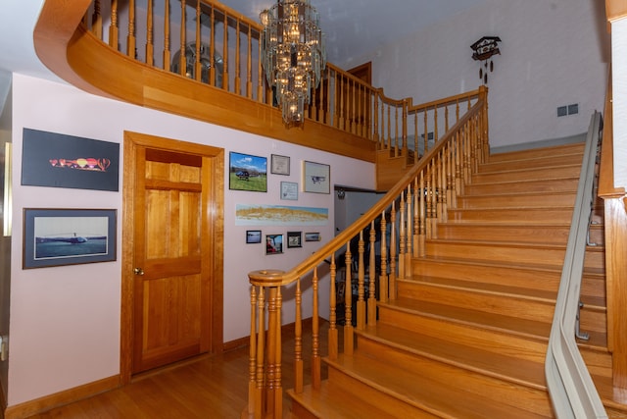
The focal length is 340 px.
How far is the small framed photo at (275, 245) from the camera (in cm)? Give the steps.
Edge pixels: (274, 234), (274, 254)
Actual span ≈ 24.6 cm
Span in pixels = 254 - 234 = 20 px
Depth = focal length × actual span / span in pixels = 340 × 24.6 / 20 = 418.2 cm
